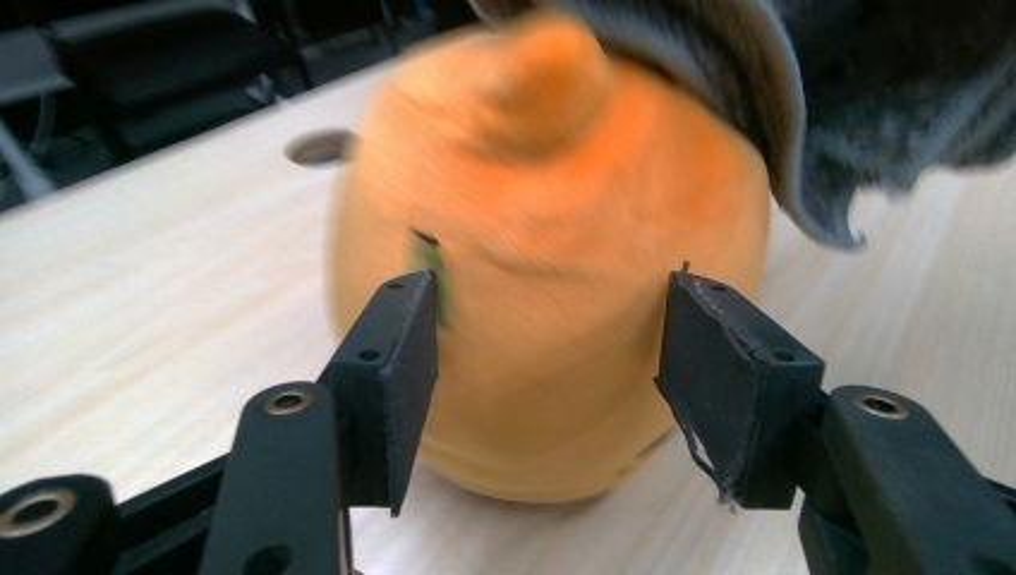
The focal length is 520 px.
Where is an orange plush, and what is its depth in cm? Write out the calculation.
Pixel: (547, 176)
Edge pixels: (356, 151), (661, 342)
Size in the image = √((661 - 356)² + (342 - 151)²) = 360 px
Real size ≈ 8.1 cm
Distance from the camera = focal length · real size / size in the image = 520 · 8.1 / 360 = 11.7 cm
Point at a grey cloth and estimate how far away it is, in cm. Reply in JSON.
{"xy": [861, 87], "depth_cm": 14.2}
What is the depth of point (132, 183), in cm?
31.6
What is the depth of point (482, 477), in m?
0.124
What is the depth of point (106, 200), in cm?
30.3
